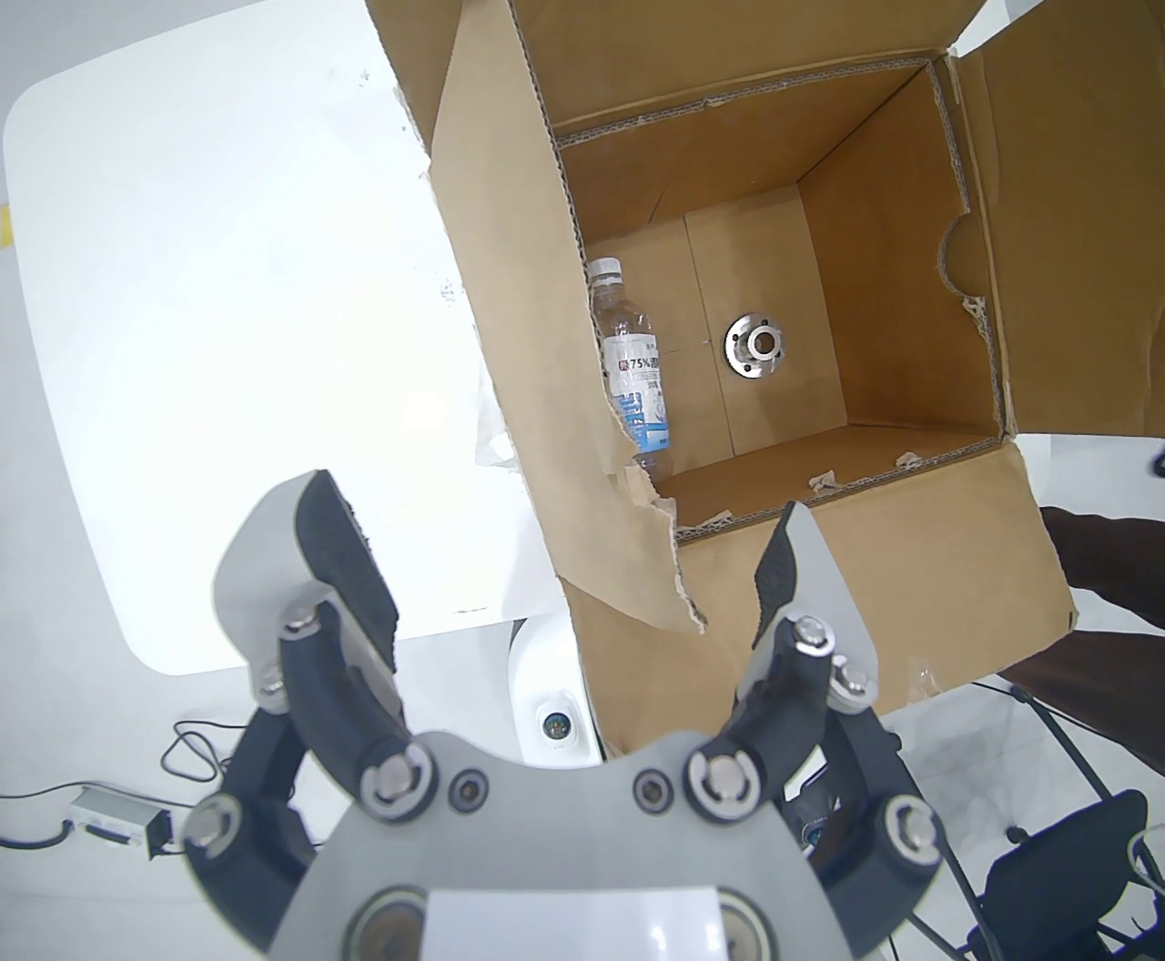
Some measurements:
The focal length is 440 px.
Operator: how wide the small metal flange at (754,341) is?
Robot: About 0.057 meters, judging by the image.
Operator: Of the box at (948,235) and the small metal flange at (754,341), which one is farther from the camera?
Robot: Farther: the small metal flange
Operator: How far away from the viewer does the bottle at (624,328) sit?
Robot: The camera is 0.331 meters from the bottle at (624,328).
